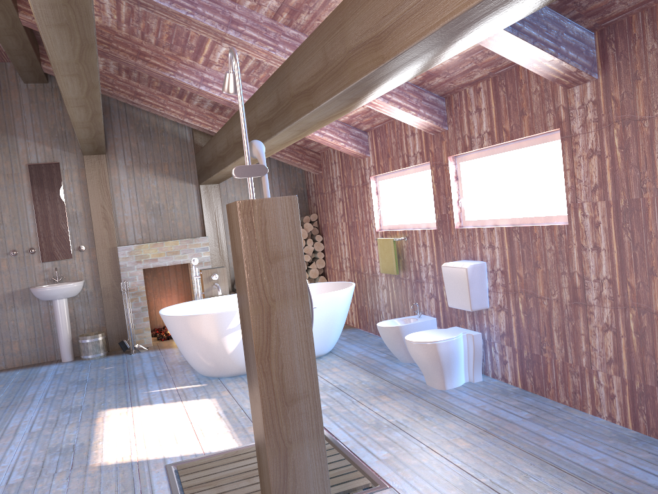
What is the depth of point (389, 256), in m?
5.68
